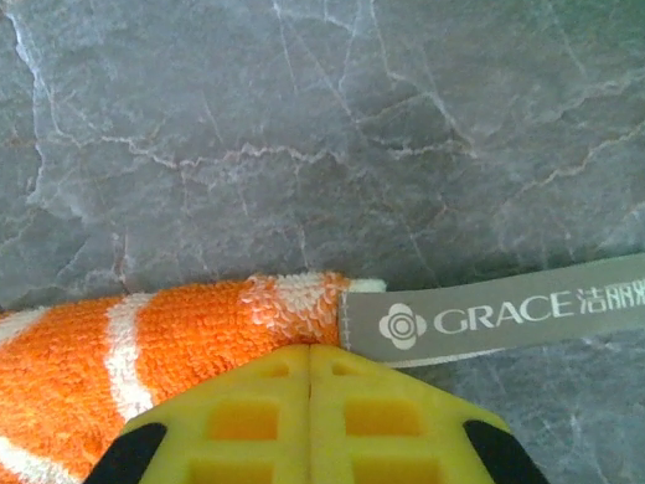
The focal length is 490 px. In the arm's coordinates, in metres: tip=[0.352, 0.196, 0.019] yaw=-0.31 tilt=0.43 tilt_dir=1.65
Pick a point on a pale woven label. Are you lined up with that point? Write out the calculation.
Pale woven label: pixel (401, 329)
Going straight down, the gripper lands at: (315, 363)
Gap right in the image ≈ 0.016 m
Gap up in the image ≈ 0.008 m
Image right, in the arm's axes = (cos(yaw), sin(yaw)) = (cos(-0.31), sin(-0.31)) = (0.952, -0.305)
Image up, in the arm's axes = (-sin(yaw), cos(yaw)) = (0.305, 0.952)
Move = gap right * image right + gap up * image up = 0.016 * (0.952, -0.305) + 0.008 * (0.305, 0.952) = (0.018, 0.003) m
New position = tip + move = (0.352, 0.196) + (0.018, 0.003) = (0.370, 0.199) m
Distance to move = sqrt(0.018^2 + 0.003^2) = 0.018 m
Lined up (within 0.02 m)? 0.018 < 0.02, so yes
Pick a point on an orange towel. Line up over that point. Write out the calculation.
Orange towel: pixel (24, 395)
Going straight down, the gripper lands at: (315, 363)
Gap right in the image ≈ -0.056 m
Gap up in the image ≈ -0.006 m
Image right, in the arm's axes = (cos(yaw), sin(yaw)) = (cos(-0.31), sin(-0.31)) = (0.952, -0.305)
Image up, in the arm's axes = (-sin(yaw), cos(yaw)) = (0.305, 0.952)
Move = gap right * image right + gap up * image up = -0.056 * (0.952, -0.305) + (-0.006) * (0.305, 0.952) = (-0.055, 0.011) m
New position = tip + move = (0.352, 0.196) + (-0.055, 0.011) = (0.297, 0.207) m
Distance to move = sqrt((-0.055)^2 + 0.011^2) = 0.056 m
Lined up before the move (within 0.02 m)? 0.056 >= 0.02, so no
